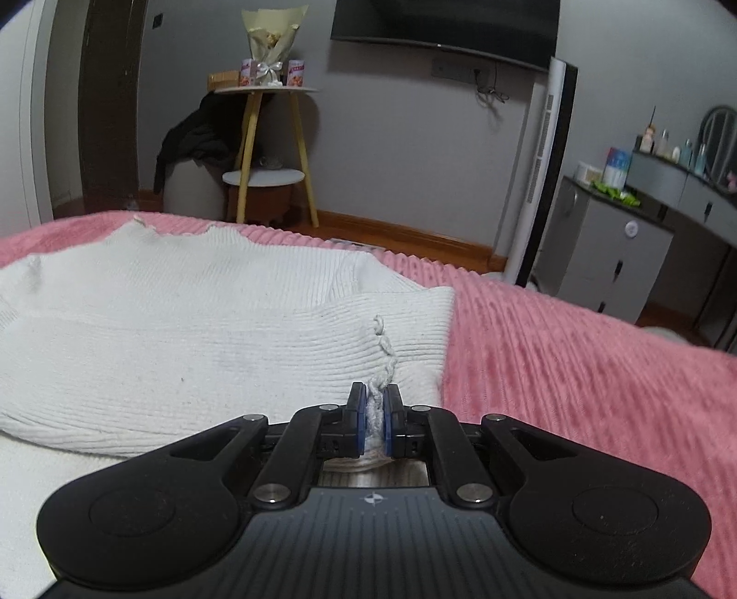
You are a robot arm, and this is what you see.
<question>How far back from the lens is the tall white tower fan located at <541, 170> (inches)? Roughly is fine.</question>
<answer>About 43 in.</answer>
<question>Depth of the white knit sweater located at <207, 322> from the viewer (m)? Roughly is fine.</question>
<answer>The white knit sweater located at <207, 322> sits about 0.19 m away.</answer>
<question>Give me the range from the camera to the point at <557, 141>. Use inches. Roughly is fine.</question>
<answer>40 in, roughly.</answer>
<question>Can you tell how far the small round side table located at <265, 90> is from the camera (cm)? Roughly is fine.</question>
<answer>I'd estimate 110 cm.</answer>
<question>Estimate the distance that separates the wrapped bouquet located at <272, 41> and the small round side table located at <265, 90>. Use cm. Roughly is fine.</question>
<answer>approx 25 cm</answer>
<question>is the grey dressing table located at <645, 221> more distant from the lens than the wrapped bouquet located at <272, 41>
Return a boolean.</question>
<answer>false</answer>
